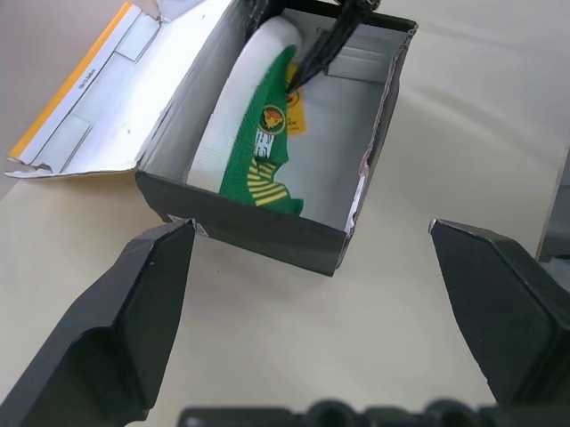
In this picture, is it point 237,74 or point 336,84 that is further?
point 336,84

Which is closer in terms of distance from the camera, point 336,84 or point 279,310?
point 279,310

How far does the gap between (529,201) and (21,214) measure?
0.365 m

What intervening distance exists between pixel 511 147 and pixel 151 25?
0.315 metres

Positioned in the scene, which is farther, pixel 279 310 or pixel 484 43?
pixel 484 43

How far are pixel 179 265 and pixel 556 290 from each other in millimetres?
81

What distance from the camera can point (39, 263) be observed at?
0.235 meters

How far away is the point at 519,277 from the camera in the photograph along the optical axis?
6.6 cm

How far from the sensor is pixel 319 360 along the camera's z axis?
215mm

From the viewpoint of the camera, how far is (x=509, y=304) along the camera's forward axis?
6.8 cm

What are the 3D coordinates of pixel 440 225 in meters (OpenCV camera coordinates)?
(0.043, 0.003, 0.098)

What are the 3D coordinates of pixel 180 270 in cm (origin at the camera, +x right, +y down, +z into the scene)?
(-2.7, 1.5, 9.0)

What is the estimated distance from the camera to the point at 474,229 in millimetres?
85

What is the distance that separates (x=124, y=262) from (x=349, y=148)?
0.753 ft

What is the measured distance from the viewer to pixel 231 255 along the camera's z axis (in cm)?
24.0

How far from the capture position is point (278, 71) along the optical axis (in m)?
0.254

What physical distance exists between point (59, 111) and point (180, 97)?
12.0 centimetres

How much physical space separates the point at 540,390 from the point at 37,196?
0.982ft

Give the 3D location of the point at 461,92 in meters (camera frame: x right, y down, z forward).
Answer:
(0.148, -0.102, 0.292)

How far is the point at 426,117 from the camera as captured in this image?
283mm

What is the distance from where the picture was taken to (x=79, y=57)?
295 millimetres
